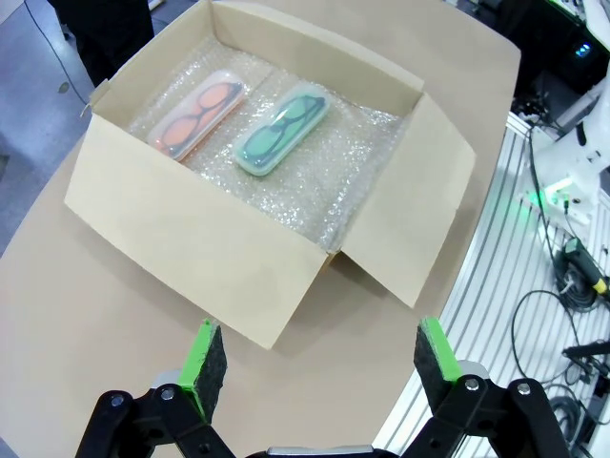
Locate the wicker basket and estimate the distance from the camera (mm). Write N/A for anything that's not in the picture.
N/A

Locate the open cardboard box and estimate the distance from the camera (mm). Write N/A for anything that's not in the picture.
<196, 249>, 360 mm

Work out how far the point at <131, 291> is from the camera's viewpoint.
401 mm.

